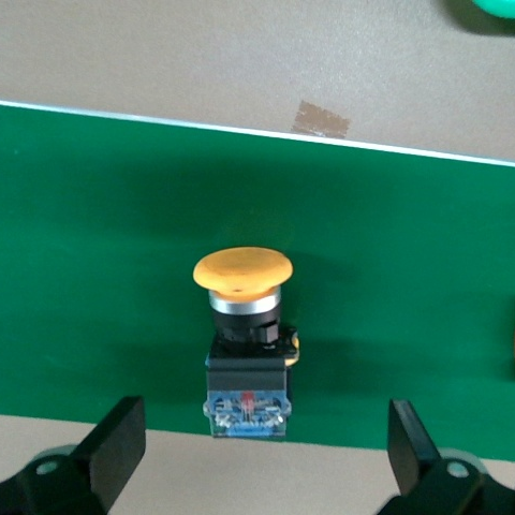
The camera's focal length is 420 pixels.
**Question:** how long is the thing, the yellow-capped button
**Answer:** It's about 3.8 centimeters long.

